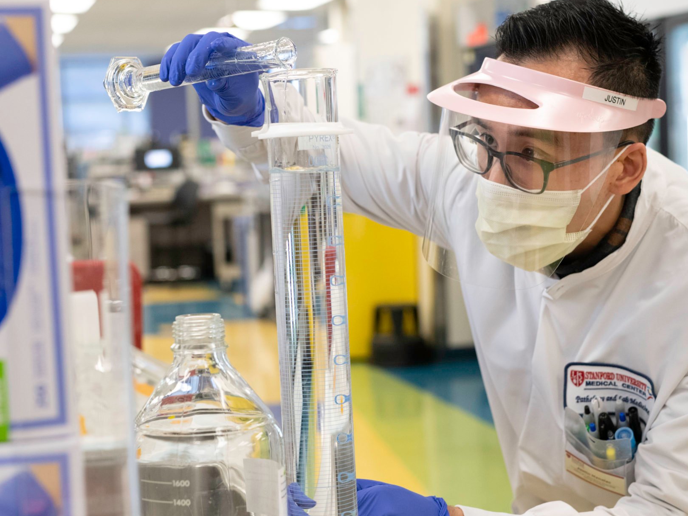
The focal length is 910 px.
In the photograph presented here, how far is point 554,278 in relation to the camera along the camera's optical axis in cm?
128

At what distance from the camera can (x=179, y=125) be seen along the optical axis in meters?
16.0

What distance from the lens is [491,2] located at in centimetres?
531

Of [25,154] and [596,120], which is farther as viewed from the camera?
[596,120]

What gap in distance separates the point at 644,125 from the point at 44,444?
94 cm

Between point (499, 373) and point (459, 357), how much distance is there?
451 centimetres

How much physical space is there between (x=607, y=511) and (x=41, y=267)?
732 millimetres

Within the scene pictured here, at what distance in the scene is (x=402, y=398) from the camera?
4724 millimetres

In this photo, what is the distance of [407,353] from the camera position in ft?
18.2

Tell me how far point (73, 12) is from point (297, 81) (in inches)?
418

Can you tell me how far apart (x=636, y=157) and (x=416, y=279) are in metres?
4.74

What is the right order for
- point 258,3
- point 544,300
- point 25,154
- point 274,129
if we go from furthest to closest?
point 258,3 → point 544,300 → point 274,129 → point 25,154

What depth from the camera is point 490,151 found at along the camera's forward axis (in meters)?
1.16

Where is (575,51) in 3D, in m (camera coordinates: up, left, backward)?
(0.26, -0.29, -1.12)

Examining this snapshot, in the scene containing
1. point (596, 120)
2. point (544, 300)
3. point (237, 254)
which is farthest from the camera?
point (237, 254)

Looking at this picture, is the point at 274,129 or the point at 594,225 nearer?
the point at 274,129

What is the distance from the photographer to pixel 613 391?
3.86 ft

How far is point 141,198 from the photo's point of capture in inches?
380

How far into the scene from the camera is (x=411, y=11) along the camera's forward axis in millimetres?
5743

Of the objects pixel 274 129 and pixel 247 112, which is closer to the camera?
pixel 274 129

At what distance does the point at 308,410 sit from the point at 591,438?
60 cm

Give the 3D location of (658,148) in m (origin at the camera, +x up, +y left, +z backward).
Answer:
(0.57, -1.64, -4.69)

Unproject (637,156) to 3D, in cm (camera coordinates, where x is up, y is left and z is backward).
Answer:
(13, -38, -116)
